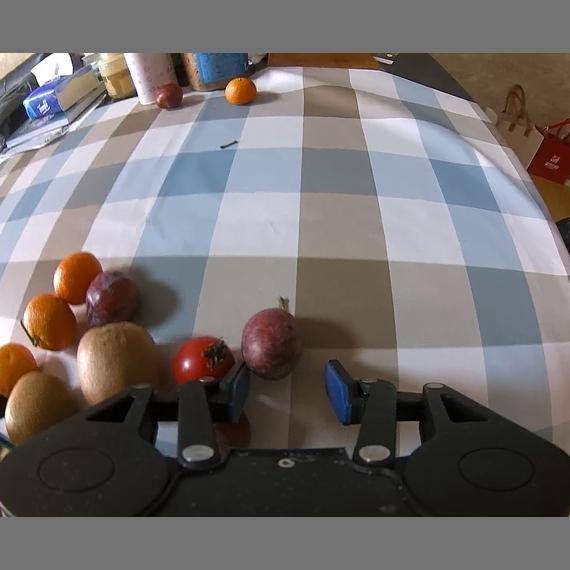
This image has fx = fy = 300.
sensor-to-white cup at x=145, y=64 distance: 29.4 cm.
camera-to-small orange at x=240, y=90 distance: 30.0 cm.
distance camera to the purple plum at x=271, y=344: 14.0 cm.
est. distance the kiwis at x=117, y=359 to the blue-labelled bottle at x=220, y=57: 37.4 cm.
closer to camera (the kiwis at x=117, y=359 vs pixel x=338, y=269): The kiwis at x=117, y=359.
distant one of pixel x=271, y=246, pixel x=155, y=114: Pixel x=155, y=114.
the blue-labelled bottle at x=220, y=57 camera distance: 30.2 cm.
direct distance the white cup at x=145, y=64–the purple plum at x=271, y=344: 40.5 cm.
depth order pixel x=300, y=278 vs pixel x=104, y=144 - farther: Pixel x=104, y=144.
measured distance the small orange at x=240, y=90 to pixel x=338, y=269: 25.6 cm.
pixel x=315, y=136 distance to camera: 27.6 cm.
